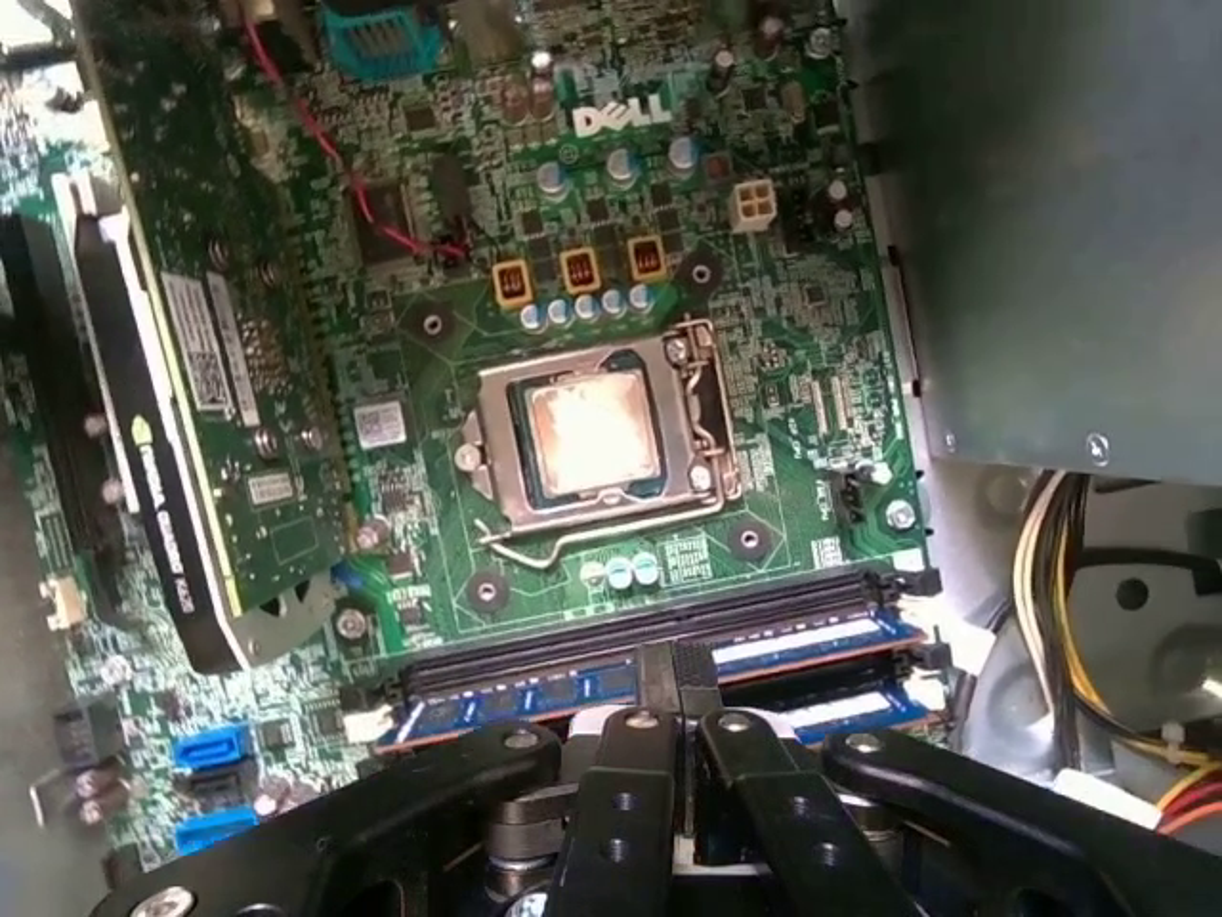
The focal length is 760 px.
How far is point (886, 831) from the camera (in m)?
0.103
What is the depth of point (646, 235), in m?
0.200
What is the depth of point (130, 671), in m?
0.209
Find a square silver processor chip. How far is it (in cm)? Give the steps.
Pixel: (592, 421)
Edge pixels: (533, 443), (651, 422)
Span in pixels = sqrt((651 - 533)**2 + (443 - 422)**2) = 120 px
Actual span ~ 3.3 cm
Distance from the camera = focal length * actual span / span in pixels = 760 * 3.3 / 120 = 20.9 cm
